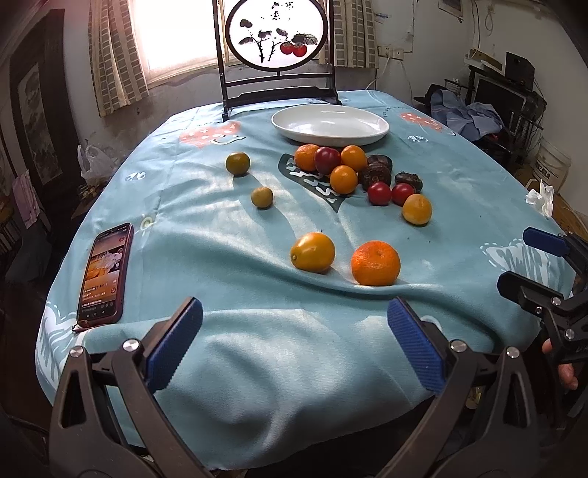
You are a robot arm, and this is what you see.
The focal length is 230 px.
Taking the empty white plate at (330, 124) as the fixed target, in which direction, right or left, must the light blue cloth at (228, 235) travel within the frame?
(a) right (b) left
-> a
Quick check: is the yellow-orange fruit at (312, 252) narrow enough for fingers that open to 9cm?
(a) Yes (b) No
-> a
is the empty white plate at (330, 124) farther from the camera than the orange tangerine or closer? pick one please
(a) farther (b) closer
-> a
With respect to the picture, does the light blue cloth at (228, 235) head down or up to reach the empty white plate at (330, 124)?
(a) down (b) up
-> b
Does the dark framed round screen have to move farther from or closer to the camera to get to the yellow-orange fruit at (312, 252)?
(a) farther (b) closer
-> b
